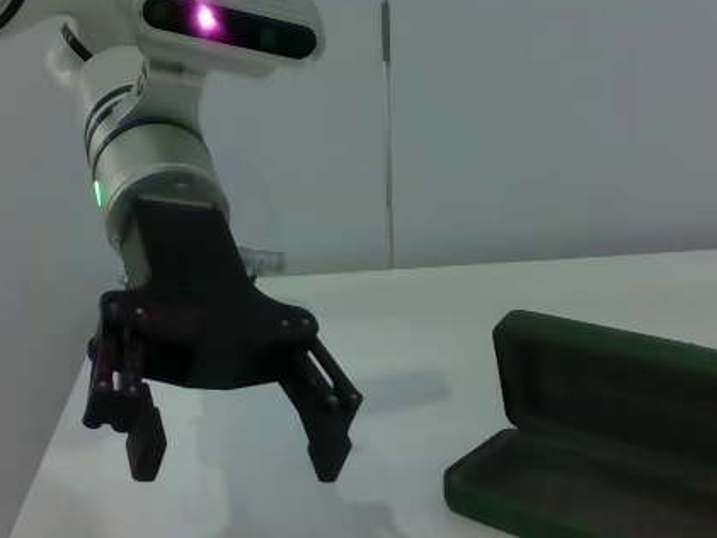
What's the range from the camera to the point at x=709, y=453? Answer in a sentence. From the viewpoint of this photo, the point at x=709, y=453 is 46.5 cm away.
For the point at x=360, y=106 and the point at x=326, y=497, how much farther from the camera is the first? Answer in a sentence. The range offset of the point at x=360, y=106 beyond the point at x=326, y=497 is 29.1 cm.
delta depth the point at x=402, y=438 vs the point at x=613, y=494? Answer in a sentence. From the camera, the point at x=402, y=438 is more distant than the point at x=613, y=494 by 7.2 cm.
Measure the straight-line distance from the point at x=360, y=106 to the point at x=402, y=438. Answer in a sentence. The Euclidean distance from the point at x=360, y=106 to the point at x=402, y=438 measures 31.9 cm.
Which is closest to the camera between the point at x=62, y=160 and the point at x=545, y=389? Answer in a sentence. Between the point at x=62, y=160 and the point at x=545, y=389, the one closer to the camera is the point at x=545, y=389.
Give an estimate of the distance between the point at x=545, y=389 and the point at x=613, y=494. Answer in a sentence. The 3D distance between the point at x=545, y=389 and the point at x=613, y=494 comes to 6.2 cm.
